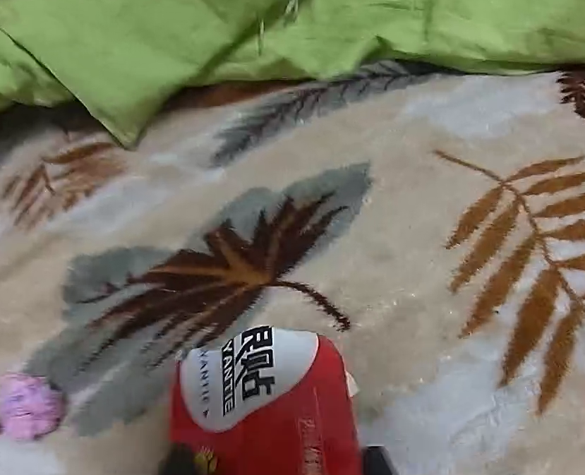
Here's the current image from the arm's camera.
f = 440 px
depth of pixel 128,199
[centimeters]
Close to 25.2 cm.

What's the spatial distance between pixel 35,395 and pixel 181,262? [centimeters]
My estimate is 8.9 cm.

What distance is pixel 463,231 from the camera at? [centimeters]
Approximately 17.7 cm.

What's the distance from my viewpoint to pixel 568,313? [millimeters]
About 137 mm.

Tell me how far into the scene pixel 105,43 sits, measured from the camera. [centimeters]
Somewhere near 27.5 cm.

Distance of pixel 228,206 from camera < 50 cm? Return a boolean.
true

